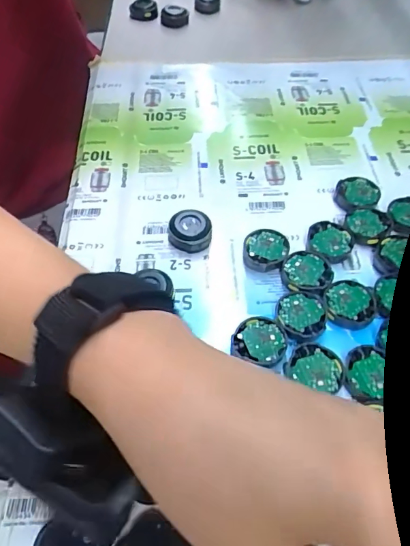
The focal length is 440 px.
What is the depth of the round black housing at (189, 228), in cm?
29.9
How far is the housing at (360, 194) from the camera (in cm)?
31.9
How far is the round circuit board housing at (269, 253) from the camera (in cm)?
29.0
